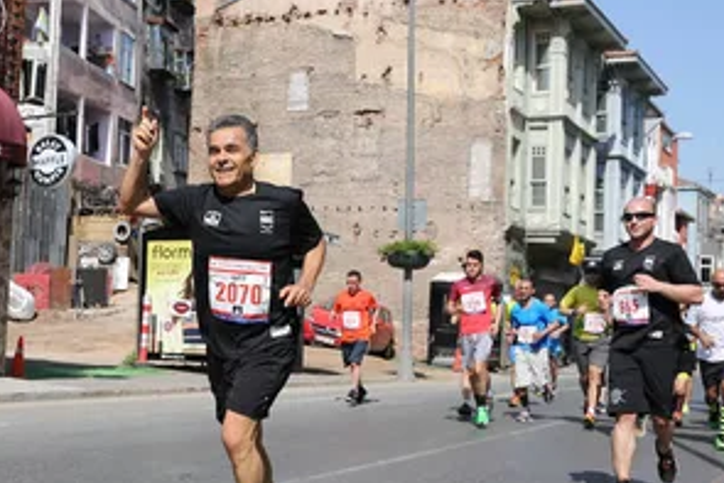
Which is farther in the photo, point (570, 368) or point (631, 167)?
point (631, 167)

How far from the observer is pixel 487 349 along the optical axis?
14758 millimetres

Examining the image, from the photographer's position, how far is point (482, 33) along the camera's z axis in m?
41.4

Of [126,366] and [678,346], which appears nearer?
[678,346]

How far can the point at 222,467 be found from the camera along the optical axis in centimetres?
896

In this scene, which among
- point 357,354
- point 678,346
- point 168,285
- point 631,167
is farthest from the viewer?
point 631,167

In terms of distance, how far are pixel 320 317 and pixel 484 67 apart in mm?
11511

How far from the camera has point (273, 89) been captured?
42885mm

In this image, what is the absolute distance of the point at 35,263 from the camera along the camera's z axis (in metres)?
38.7

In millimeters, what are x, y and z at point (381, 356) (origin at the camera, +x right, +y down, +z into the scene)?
(531, 3212, 35209)

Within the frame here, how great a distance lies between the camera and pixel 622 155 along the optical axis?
54093 millimetres

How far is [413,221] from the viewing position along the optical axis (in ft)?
91.7

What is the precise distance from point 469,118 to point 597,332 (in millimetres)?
26547

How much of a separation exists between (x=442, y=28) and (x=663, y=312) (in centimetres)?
3406

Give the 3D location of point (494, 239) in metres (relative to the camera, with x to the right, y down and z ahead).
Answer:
(4.20, -0.08, 40.88)

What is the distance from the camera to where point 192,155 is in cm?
4402

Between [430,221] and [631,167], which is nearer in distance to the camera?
[430,221]

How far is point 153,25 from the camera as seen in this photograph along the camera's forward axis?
49.3 meters

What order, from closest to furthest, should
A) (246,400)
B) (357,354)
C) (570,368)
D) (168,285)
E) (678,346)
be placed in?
(246,400) < (678,346) < (357,354) < (168,285) < (570,368)

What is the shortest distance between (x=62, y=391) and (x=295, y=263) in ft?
37.6

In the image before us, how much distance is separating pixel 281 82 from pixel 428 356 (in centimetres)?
1078

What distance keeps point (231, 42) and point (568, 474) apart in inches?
1405

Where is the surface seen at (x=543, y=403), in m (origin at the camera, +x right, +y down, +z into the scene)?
(2.78, 2.50, 19.79)
